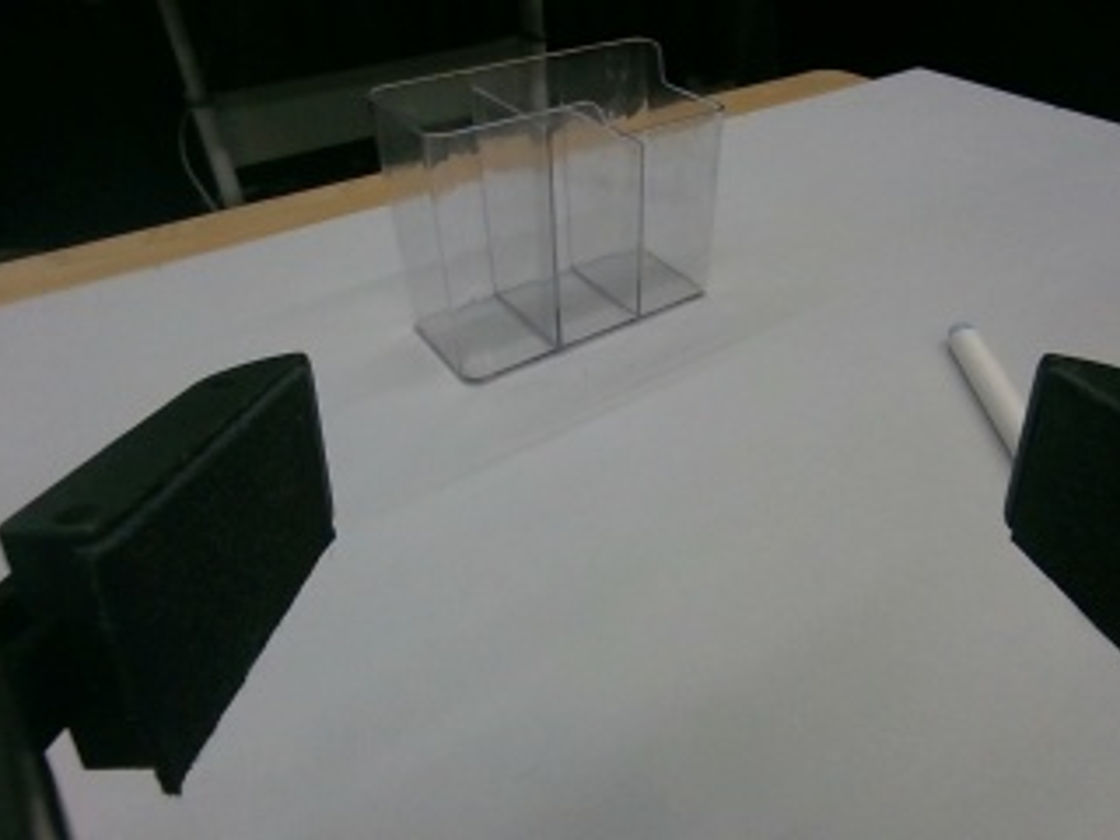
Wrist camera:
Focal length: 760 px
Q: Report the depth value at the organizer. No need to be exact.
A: About 11 inches.
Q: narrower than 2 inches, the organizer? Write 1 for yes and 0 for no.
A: 0
